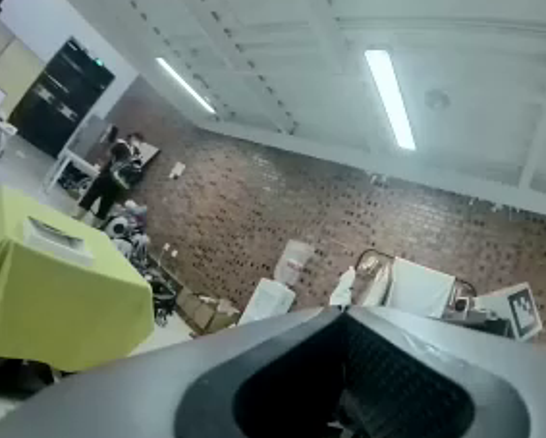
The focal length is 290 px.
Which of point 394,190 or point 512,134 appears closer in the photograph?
point 512,134

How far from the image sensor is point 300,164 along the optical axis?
3.97m

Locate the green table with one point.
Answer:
(33, 300)

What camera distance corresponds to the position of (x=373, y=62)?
169.2 cm

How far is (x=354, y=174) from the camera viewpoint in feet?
11.32

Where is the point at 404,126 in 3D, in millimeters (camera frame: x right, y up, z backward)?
(1083, 759, -2174)

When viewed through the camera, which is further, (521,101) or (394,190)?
(394,190)

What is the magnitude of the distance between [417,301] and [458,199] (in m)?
1.25

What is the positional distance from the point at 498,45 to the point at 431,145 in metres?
1.62

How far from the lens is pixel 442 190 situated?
9.104ft

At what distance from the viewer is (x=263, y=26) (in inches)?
100.60

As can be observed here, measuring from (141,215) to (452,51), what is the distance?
5364 mm

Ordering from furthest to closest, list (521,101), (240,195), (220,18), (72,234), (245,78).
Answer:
(240,195) → (245,78) → (220,18) → (521,101) → (72,234)

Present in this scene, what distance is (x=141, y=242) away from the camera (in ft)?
14.93

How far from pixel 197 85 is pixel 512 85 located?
4542 mm

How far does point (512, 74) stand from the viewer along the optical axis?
4.912ft

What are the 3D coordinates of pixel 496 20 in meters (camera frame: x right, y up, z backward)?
(1.388, 1.238, -1.219)

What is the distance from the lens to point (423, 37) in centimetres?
169.5
